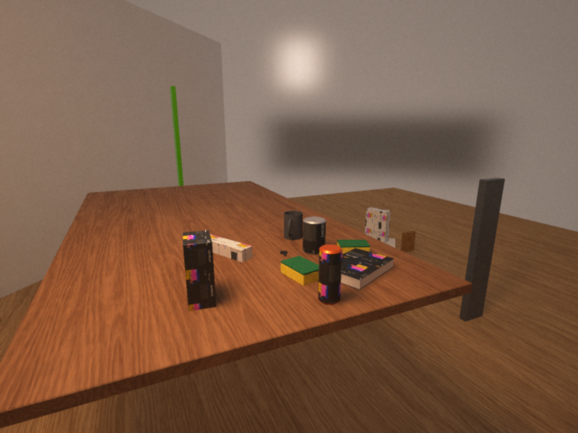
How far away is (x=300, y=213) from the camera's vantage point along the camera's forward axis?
127.5cm

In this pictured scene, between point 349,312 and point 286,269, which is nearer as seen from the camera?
point 349,312

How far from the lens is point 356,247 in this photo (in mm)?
1117

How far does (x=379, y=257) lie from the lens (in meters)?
1.019

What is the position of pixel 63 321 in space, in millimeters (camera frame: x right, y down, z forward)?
(-485, 226, 741)

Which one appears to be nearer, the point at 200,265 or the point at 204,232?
the point at 200,265

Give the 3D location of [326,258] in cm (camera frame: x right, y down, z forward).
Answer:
(8.5, 9.5, 77.5)

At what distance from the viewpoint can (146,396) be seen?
1.677 metres

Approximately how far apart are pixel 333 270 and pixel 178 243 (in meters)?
0.657

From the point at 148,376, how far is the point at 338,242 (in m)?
0.712

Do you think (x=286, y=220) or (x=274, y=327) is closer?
(x=274, y=327)

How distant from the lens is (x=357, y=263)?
972mm

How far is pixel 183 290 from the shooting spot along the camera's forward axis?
87.8 cm

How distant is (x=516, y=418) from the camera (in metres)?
1.549

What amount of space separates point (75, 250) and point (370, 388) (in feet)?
4.799

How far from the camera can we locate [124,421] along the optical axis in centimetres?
153.9

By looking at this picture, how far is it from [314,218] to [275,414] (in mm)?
1013

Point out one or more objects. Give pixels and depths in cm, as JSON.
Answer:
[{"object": "sponge", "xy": [353, 245], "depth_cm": 112.3}, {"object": "can", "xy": [329, 274], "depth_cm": 78.3}, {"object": "box", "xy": [199, 270], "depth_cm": 76.4}]
